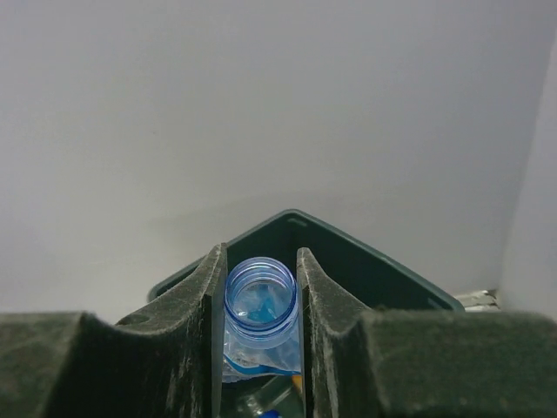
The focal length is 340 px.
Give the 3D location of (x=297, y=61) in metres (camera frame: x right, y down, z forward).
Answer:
(0.024, -0.223, 0.506)

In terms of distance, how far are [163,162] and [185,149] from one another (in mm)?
50

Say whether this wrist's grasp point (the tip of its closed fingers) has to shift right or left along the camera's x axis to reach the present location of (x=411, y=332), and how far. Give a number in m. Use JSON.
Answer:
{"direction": "right", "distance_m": 0.019}

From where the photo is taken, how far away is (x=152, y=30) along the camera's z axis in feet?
1.567

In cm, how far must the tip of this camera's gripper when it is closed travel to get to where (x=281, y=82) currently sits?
43.4

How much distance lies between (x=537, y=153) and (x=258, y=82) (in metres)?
0.476

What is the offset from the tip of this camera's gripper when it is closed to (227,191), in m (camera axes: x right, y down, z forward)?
(-0.094, -0.057, 0.487)

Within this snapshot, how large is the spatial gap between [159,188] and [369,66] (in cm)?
41.6

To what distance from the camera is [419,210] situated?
66.0 cm

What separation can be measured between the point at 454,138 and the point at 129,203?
0.599 meters

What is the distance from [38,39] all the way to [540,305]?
36.91 inches

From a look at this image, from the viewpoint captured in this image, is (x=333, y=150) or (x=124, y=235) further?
(x=124, y=235)

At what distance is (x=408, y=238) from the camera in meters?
0.700

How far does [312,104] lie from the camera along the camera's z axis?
0.544 meters

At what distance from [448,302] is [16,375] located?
1.320ft

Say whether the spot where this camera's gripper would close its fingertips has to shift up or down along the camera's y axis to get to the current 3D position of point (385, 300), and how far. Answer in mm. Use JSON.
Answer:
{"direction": "down", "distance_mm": 104}

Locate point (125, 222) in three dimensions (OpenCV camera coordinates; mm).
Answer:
(-308, 22, 672)

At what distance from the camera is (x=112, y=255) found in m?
0.720

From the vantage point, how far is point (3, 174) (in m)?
0.605

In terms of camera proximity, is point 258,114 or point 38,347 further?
point 258,114

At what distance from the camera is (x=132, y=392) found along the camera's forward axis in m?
0.053

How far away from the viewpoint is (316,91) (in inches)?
20.94

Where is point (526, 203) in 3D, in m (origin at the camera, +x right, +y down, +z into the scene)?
(0.447, -0.015, 0.613)

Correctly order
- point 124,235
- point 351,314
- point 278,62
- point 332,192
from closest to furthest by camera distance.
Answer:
point 351,314 → point 278,62 → point 332,192 → point 124,235

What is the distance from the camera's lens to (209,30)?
481mm

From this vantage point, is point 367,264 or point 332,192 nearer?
point 367,264

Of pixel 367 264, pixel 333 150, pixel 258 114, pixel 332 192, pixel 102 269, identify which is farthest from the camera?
pixel 102 269
